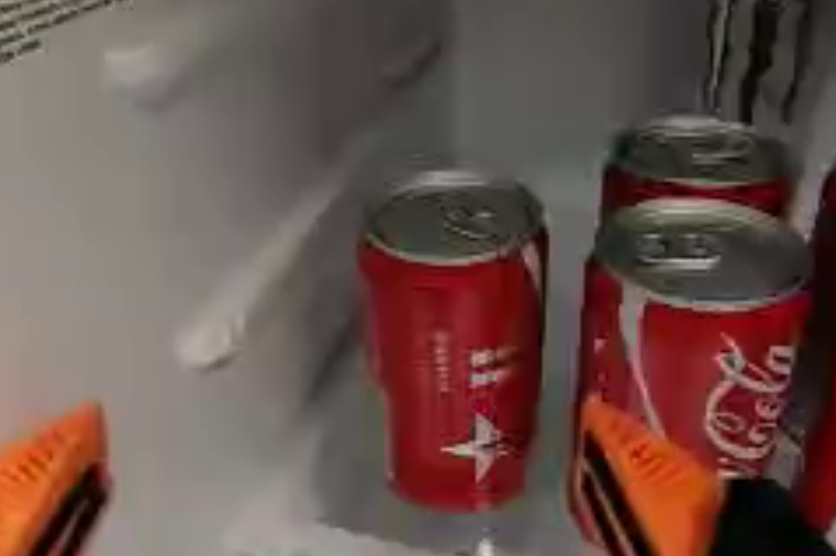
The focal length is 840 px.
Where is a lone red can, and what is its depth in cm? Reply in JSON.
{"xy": [459, 344], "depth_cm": 23.7}
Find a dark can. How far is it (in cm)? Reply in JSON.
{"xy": [764, 22], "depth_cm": 32.9}
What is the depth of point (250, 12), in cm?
24.9
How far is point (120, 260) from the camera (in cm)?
20.7
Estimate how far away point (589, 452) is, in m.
0.180
